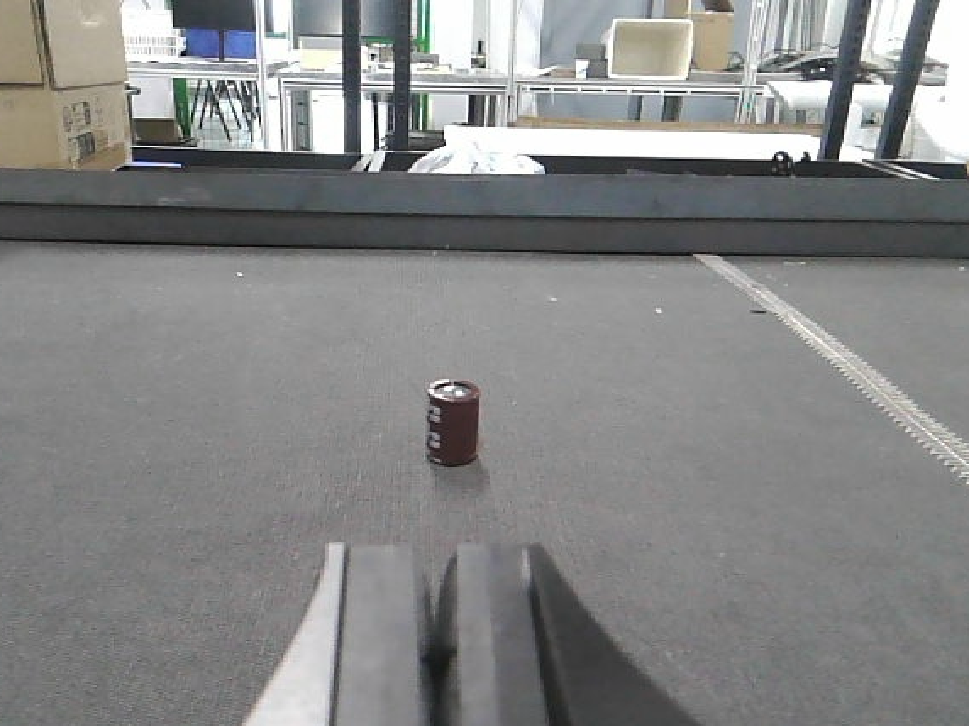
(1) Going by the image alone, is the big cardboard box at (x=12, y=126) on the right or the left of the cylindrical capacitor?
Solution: left
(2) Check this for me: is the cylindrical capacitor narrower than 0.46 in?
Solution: nope
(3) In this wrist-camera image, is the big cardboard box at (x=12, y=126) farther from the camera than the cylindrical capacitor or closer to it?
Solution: farther
